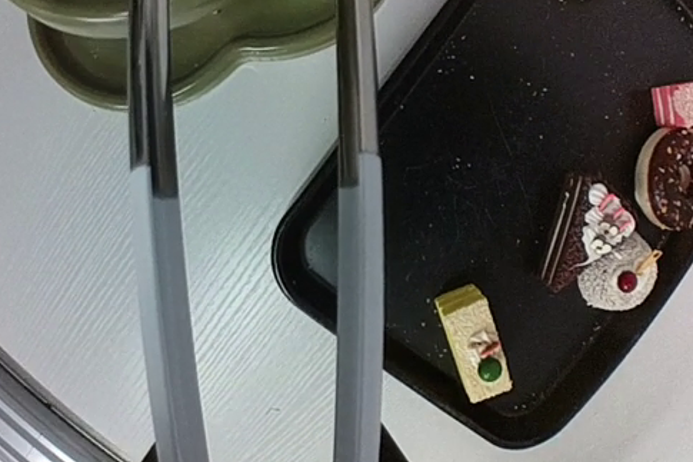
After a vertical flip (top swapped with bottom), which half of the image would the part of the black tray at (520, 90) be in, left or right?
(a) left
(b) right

(b) right

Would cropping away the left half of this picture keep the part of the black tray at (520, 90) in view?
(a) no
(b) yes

(b) yes

